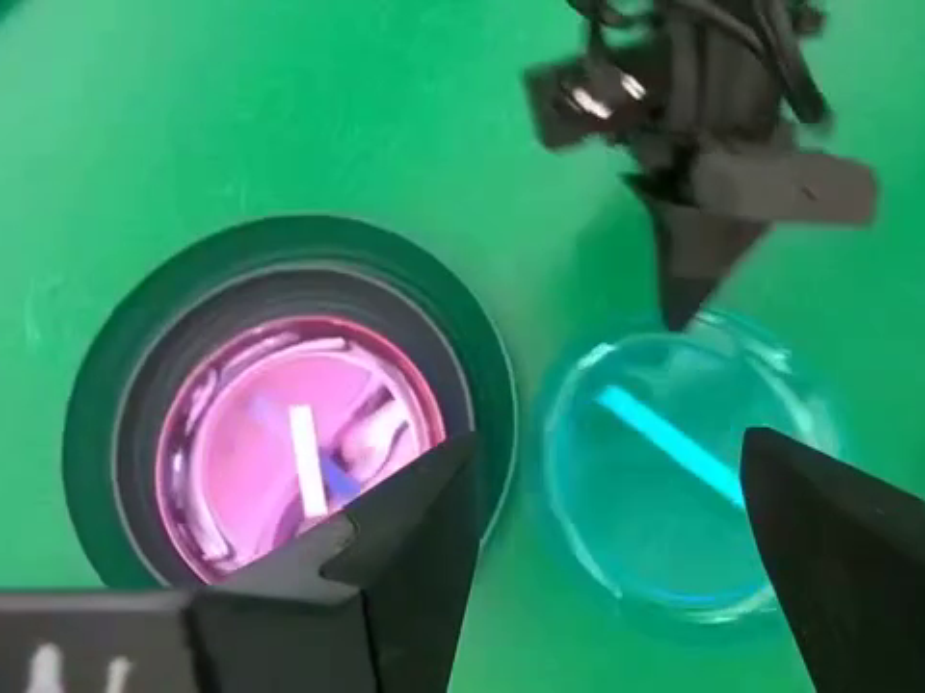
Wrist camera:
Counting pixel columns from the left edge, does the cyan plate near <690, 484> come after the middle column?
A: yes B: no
A
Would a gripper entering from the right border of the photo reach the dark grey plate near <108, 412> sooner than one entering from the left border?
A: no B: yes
A
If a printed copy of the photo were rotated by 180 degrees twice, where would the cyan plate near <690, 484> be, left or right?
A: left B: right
B
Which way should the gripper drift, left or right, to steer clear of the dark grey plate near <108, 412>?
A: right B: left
A
